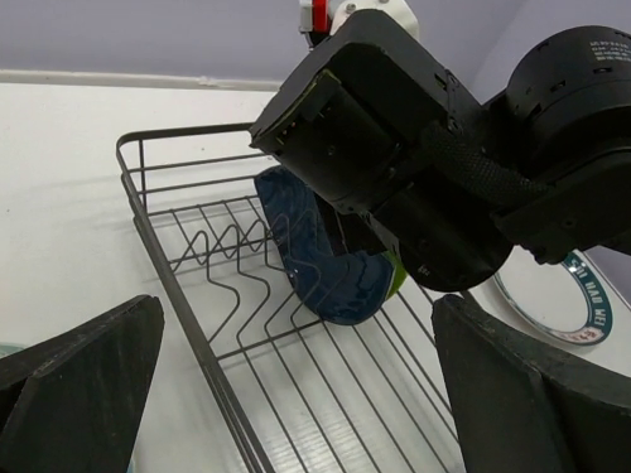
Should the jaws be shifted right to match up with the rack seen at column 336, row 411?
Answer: yes
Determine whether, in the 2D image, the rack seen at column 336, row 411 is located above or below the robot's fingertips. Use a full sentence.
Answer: The rack seen at column 336, row 411 appears below the robot's fingertips in the 2D image.
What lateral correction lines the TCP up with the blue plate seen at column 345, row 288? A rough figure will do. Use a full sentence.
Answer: The off-center distance of the blue plate seen at column 345, row 288 from the gripper centerline is 3 cm right.
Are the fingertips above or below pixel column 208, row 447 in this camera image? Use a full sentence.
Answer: The fingertips appear above pixel column 208, row 447 in the camera image.
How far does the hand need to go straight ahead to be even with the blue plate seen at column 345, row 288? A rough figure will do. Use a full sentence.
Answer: The forward offset of the blue plate seen at column 345, row 288 from the gripper's fingertips along the tool axis is 18 cm.
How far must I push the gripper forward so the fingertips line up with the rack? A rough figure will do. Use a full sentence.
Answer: Looking down the gripper's axis, the fingertips are behind the rack by 8 cm.
